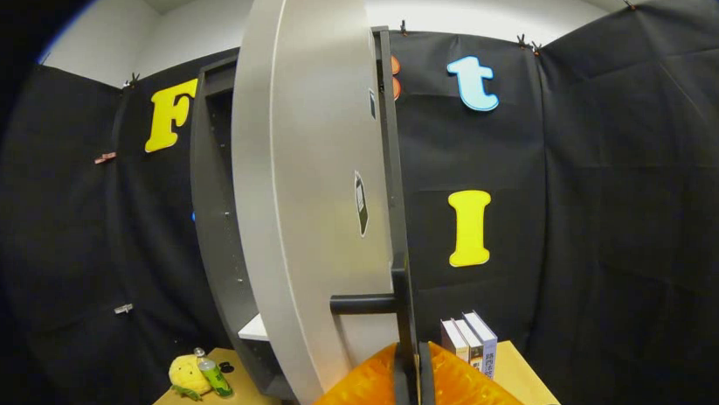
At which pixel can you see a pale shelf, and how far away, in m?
(254, 328), 0.518 m

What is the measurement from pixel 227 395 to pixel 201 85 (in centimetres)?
91.3

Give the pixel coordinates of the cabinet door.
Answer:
(300,186)

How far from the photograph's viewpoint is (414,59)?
0.897 metres

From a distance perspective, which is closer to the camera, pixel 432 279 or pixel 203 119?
pixel 203 119

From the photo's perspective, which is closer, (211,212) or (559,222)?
(211,212)

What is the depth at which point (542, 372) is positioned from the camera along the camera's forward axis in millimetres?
855

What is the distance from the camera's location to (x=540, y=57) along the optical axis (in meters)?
0.823

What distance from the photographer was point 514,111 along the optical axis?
88.2 centimetres

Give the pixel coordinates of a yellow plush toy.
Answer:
(188, 376)

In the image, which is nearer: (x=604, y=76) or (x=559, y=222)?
(x=604, y=76)

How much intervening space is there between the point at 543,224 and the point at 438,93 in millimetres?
668

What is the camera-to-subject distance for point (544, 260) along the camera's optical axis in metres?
0.899

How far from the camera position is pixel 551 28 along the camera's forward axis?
858 millimetres

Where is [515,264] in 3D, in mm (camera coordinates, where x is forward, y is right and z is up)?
(911, 563, -257)

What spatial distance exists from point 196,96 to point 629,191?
1.095 metres

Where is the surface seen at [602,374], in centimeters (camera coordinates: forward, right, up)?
(53.6, 81.4, -68.7)

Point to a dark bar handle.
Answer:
(362, 303)

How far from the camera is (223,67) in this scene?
0.447 meters

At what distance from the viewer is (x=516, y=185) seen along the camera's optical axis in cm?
89.7

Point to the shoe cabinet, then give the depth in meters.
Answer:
(217,247), 0.501 meters

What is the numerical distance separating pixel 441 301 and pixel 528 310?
0.377 meters
